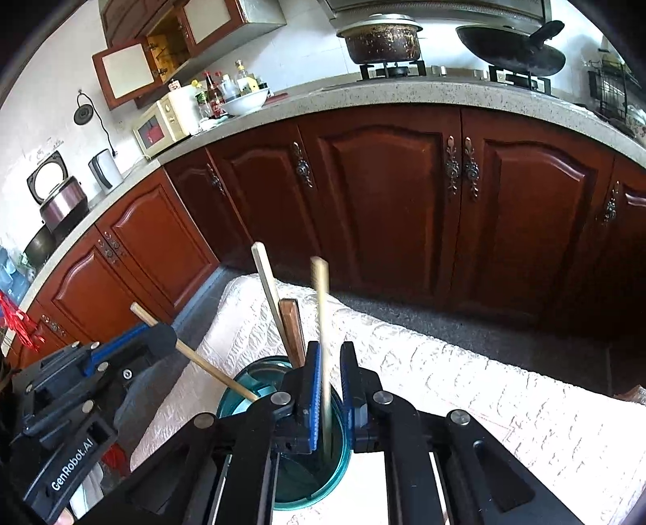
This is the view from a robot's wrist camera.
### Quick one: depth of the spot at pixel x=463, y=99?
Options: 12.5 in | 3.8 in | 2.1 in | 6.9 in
12.5 in

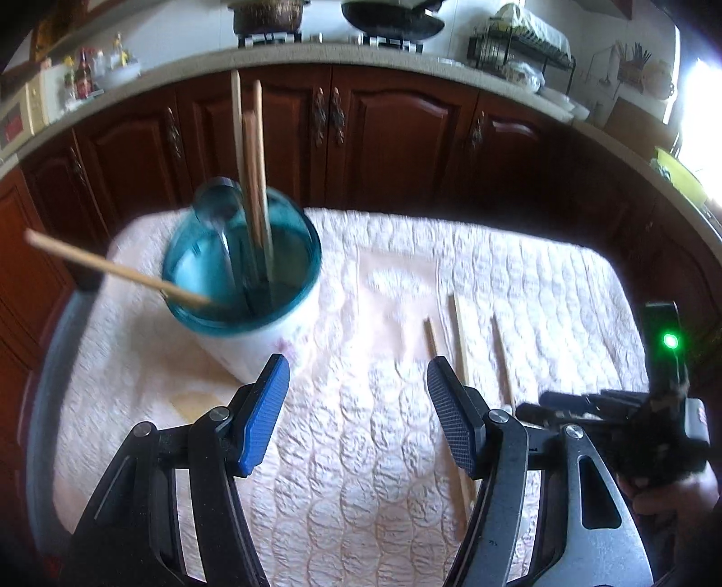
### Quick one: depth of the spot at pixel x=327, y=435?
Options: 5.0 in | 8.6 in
8.6 in

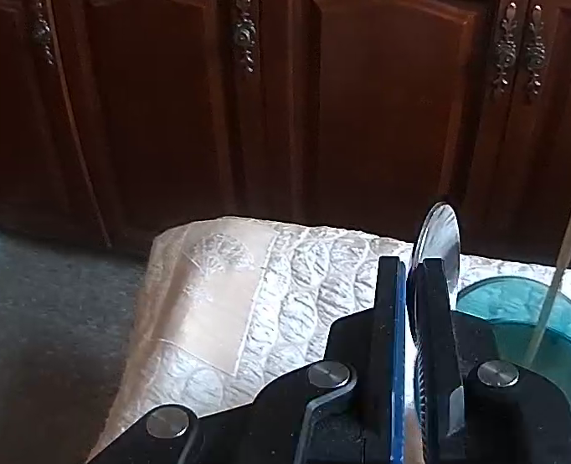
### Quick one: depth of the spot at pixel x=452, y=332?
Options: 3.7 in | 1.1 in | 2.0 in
3.7 in

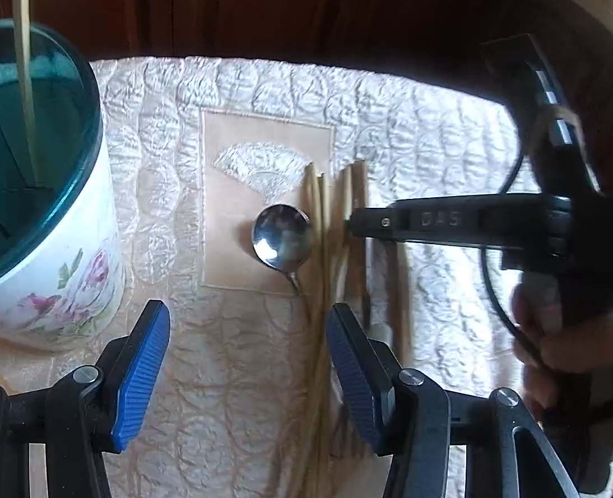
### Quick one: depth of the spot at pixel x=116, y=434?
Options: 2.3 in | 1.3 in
2.3 in

